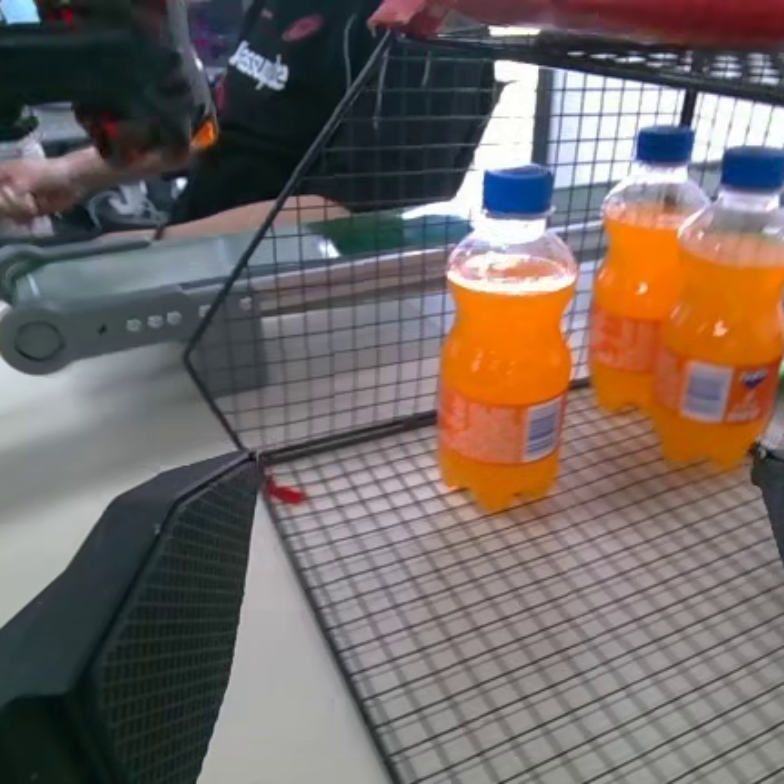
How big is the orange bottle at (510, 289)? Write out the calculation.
Actual size ≈ 15.6 cm
Opposite edges: (497, 510), (518, 167)
Size in pixels = sqrt((518 - 497)^2 + (510 - 167)^2) = 344 px
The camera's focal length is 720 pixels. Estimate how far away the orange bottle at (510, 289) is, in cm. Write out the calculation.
Depth = focal length * actual size / size in pixels = 720 * 15.6 / 344 = 32.7 cm
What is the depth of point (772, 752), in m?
0.25
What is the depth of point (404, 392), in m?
0.46
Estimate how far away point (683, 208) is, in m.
0.37
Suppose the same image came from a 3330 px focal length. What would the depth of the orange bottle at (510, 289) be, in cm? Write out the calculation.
Depth = focal length * actual size / size in pixels = 3330 * 15.6 / 344 = 151.0 cm
